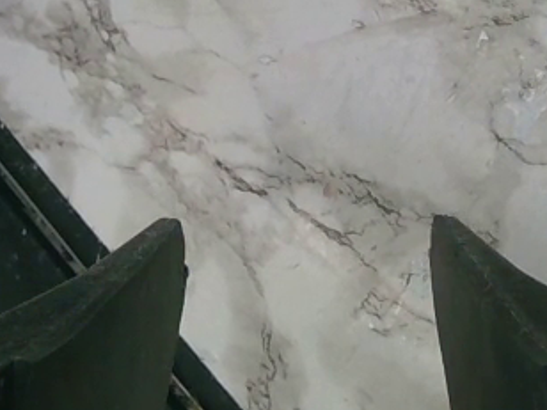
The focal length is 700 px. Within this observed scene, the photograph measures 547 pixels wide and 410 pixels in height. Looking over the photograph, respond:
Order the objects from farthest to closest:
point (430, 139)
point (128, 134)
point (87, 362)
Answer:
1. point (128, 134)
2. point (430, 139)
3. point (87, 362)

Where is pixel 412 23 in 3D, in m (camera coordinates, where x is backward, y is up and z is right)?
(-0.267, 0.071, 0.055)

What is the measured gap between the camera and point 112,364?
10.4 centimetres

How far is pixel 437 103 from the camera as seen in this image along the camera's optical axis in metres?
0.26

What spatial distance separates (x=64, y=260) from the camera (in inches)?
13.75

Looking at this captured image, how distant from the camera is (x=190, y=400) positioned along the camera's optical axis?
305 mm

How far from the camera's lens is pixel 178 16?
32.4 cm

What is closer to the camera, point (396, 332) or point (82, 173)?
point (396, 332)

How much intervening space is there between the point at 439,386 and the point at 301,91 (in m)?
0.13

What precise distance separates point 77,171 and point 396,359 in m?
0.18

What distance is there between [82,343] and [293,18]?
22.6 centimetres

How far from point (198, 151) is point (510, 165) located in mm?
136

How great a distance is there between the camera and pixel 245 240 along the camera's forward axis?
0.970ft

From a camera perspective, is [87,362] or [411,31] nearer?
[87,362]

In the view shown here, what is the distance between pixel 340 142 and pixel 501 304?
18.9 cm

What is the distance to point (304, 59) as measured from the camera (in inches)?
11.37

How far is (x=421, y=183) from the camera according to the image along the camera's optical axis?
0.26 metres

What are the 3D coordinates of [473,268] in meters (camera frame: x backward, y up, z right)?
(-0.108, -0.010, 0.031)

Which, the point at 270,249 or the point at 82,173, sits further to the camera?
the point at 82,173

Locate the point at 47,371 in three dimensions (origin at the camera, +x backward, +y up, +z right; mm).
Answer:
(-82, -18, -25)

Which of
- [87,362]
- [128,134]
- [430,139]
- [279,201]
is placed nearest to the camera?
[87,362]

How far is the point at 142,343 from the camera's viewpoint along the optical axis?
0.390ft
